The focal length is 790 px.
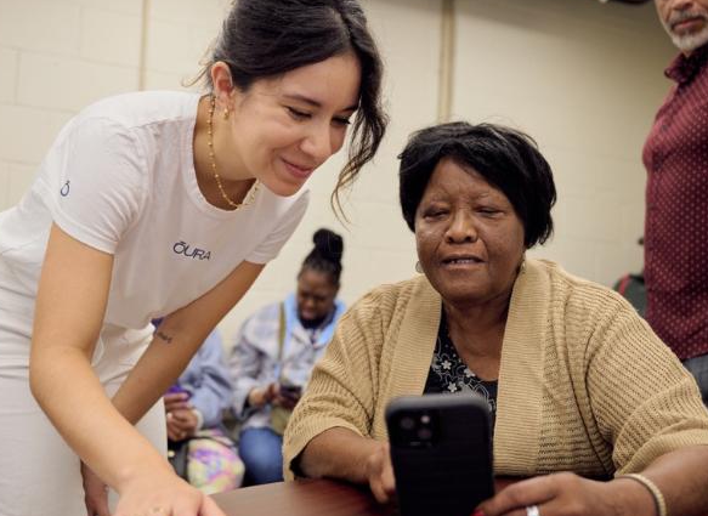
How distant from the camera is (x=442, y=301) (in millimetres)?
1407

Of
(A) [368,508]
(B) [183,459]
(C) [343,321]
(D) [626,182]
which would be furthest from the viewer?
(D) [626,182]

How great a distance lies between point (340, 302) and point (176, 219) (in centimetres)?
214

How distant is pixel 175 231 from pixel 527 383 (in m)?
0.62

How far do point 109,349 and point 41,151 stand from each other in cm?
200

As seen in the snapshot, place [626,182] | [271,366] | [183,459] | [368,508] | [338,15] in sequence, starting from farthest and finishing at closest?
[626,182]
[271,366]
[183,459]
[338,15]
[368,508]

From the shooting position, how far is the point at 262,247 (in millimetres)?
1443

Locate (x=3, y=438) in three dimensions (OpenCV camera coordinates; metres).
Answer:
(-0.55, 0.28, 1.24)

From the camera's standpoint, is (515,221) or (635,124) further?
(635,124)

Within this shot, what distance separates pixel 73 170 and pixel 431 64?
2.92 metres

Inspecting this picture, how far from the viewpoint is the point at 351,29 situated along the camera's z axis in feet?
3.90

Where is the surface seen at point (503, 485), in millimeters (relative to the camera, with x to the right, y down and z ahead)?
(206, 313, 1090)

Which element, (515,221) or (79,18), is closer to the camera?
(515,221)

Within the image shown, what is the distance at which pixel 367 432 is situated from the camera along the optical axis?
1.28 m

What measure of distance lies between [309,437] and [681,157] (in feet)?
4.00

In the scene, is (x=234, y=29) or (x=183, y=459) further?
(x=183, y=459)

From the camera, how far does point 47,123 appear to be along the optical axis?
3.21 meters

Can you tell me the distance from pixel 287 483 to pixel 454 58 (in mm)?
3104

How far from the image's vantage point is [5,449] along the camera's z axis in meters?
1.24

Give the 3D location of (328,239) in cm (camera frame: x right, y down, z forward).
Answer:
(-10, -7, 312)

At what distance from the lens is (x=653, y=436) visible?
1.05 meters

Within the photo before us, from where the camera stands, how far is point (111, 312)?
1.39 m

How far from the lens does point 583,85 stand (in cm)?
410
